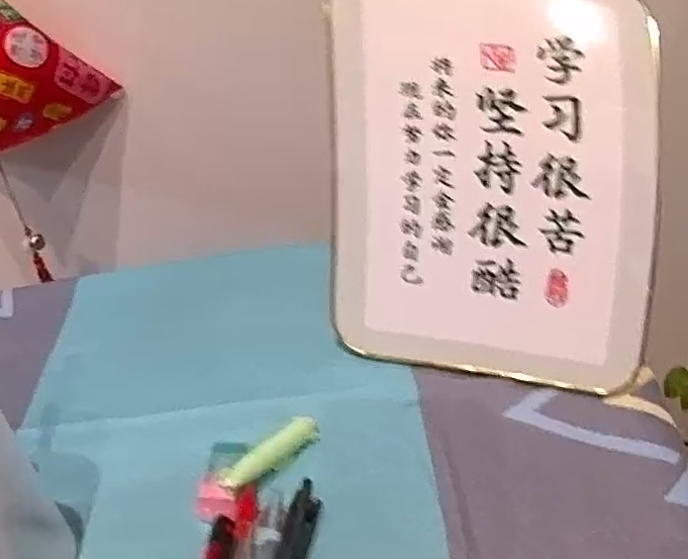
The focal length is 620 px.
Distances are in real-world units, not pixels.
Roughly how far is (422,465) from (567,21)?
265 millimetres

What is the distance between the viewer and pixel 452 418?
34.1 centimetres

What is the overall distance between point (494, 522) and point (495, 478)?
0.027 meters

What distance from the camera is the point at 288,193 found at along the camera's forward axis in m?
0.707

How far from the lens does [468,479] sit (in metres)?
0.307

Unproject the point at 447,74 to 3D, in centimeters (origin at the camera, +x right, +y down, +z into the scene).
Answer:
(6.4, -12.1, 35.0)

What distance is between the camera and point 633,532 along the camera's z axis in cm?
27.2

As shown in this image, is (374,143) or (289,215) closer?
(374,143)

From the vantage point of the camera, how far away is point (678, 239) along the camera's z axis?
0.741m

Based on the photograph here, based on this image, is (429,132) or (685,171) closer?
(429,132)

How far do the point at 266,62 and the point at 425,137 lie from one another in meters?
0.325

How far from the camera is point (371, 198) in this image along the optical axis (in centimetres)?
37.3

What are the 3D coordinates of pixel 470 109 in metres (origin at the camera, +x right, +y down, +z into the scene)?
(0.076, -0.100, 0.349)

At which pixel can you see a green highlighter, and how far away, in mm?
(271, 451), 312 mm

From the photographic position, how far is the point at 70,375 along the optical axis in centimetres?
39.7

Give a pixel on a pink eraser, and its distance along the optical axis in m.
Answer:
(210, 502), 0.291 m

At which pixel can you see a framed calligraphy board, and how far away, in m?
(493, 168), 0.350 m

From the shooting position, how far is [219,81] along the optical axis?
0.632 m

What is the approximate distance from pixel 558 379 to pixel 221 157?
17.94 inches

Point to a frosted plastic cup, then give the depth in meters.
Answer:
(0, 511), 0.218 meters

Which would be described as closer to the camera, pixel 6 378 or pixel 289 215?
pixel 6 378
